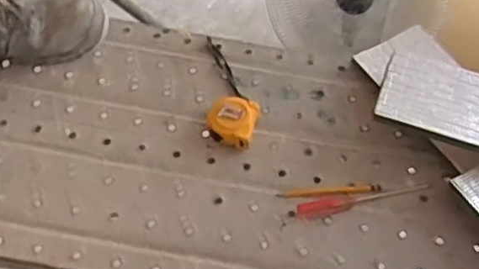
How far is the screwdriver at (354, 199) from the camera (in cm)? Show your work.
Edge pixels: (297, 204), (424, 190)
True size across the view ~ 17.6 cm
Size in the image = sqrt((424 - 297)**2 + (204 - 190)**2) = 128 px
Focal length ~ 640 px
Depth = focal length * true size / size in the image = 640 * 17.6 / 128 = 88.0 cm
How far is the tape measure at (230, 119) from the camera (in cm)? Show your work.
Edge pixels: (207, 112), (255, 129)
True size across the view ~ 7.2 cm
Size in the image = sqrt((255 - 207)**2 + (129 - 112)**2) = 51 px
Depth = focal length * true size / size in the image = 640 * 7.2 / 51 = 90.4 cm
